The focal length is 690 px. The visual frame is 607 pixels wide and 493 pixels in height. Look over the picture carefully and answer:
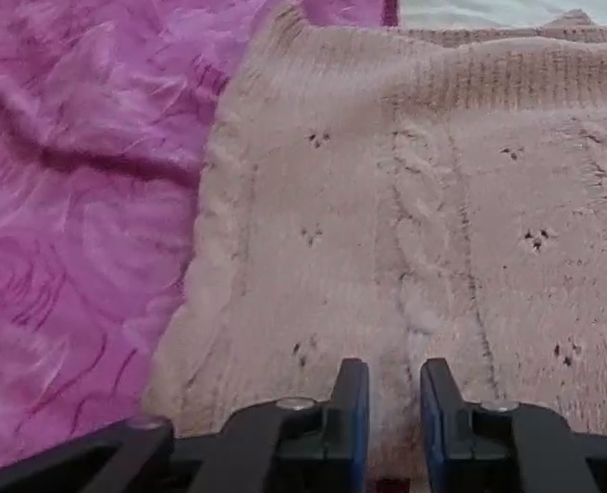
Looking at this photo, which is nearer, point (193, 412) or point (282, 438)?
point (282, 438)

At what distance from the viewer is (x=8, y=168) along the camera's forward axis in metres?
0.291

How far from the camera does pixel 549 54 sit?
0.986 feet

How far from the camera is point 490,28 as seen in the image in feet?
1.068

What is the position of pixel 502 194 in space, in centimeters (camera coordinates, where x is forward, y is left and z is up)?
(24.2, -7.2, 1.9)

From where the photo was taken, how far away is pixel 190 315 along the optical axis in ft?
0.667

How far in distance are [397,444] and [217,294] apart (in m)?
0.072

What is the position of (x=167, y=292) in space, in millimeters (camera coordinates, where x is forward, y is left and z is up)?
(233, 47, -16)

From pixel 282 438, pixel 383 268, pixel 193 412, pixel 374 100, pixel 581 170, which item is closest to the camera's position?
pixel 282 438

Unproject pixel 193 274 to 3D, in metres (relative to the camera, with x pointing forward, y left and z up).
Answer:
(0.217, 0.035, -0.009)

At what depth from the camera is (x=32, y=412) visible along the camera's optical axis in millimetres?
196

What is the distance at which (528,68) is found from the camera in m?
0.297

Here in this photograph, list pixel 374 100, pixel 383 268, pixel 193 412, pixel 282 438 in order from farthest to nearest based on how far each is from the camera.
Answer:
pixel 374 100
pixel 383 268
pixel 193 412
pixel 282 438

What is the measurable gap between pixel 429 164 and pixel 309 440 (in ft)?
0.564

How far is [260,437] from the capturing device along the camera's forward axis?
9.4 centimetres

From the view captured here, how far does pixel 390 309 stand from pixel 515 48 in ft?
0.537

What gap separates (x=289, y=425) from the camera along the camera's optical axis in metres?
0.101

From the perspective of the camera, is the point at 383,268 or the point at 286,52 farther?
the point at 286,52

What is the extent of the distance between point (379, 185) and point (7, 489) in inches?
7.47

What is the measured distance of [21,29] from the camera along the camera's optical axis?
0.355 m

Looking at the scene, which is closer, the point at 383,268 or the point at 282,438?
the point at 282,438

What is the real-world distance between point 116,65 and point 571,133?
20.7 cm

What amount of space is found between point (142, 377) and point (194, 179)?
0.311 feet
